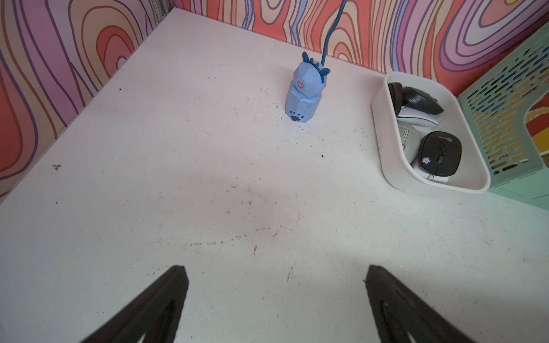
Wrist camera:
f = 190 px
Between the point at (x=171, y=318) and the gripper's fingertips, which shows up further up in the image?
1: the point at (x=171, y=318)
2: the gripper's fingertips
2
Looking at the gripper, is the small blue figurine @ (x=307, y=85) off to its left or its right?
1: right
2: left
1
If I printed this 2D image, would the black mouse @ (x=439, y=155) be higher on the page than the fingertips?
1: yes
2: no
1
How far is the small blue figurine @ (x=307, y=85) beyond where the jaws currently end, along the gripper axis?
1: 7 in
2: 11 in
2
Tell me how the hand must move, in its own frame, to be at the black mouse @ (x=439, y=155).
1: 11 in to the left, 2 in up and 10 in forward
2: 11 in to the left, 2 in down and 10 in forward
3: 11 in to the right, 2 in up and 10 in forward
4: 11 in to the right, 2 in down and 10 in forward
4
